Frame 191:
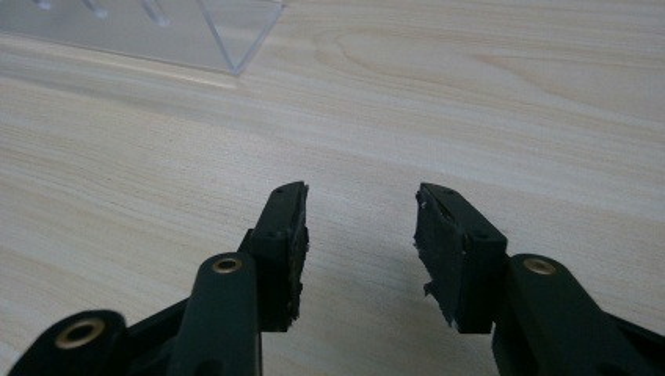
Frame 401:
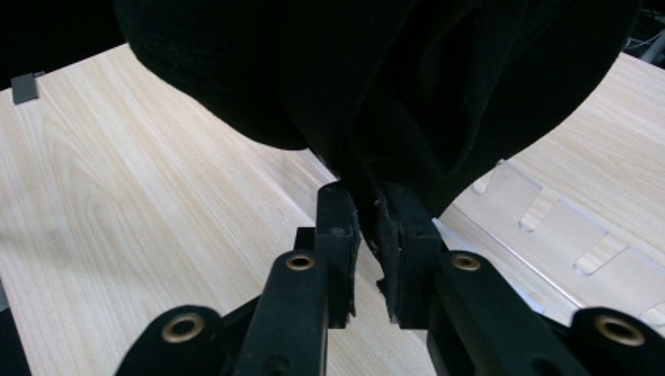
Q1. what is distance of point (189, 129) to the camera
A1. It's 12.4 inches away.

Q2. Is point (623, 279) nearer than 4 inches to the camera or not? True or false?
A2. False.

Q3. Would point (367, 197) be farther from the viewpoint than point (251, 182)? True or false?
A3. False.

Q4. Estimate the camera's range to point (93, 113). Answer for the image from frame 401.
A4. Looks like 12.8 inches.

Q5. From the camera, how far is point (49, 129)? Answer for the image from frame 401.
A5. The camera is 12.4 inches from point (49, 129).

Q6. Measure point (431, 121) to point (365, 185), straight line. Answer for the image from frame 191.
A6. I'd say 1.8 inches.

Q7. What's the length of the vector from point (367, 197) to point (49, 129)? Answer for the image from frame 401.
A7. That's roughly 13.7 inches.

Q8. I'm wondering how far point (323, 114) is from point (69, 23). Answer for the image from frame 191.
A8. Estimated: 6.4 inches.

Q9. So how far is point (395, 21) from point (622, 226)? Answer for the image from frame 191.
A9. Just about 5.8 inches.

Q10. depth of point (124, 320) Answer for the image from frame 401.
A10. It's 8.6 inches away.

